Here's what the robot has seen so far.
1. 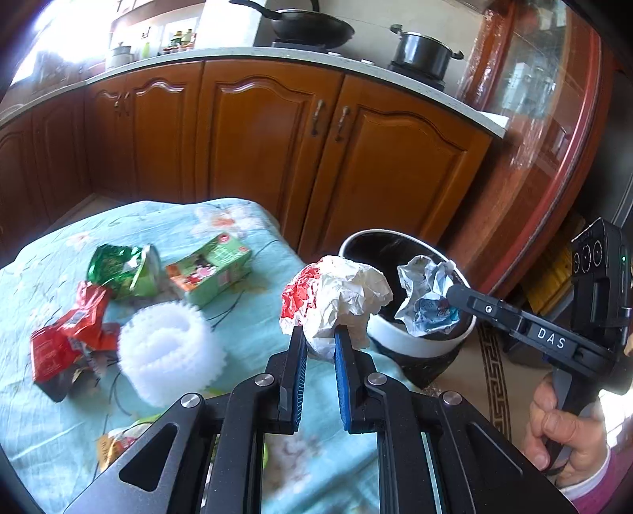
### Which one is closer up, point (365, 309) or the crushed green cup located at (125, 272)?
Point (365, 309).

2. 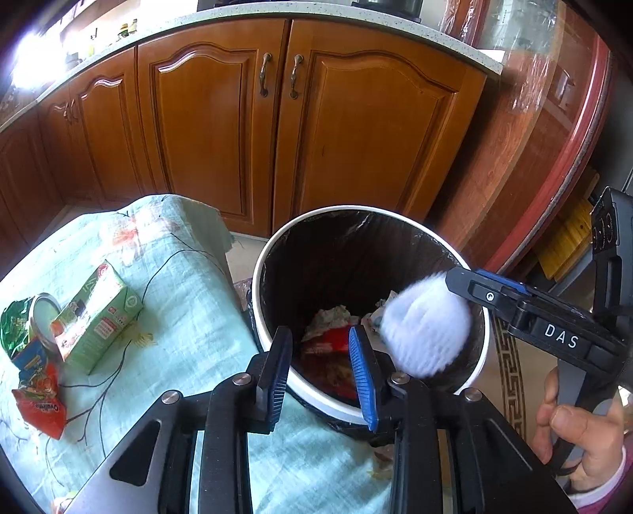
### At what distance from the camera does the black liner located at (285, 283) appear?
Roughly 20.9 cm.

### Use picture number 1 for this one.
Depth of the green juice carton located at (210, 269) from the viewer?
Roughly 21.9 cm.

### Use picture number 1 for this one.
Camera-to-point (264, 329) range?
Roughly 21.7 cm.

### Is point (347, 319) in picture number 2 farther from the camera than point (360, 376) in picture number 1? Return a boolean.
True

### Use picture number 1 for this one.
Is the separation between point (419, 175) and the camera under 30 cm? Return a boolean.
False

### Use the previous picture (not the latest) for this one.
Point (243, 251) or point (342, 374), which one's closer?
Point (342, 374).

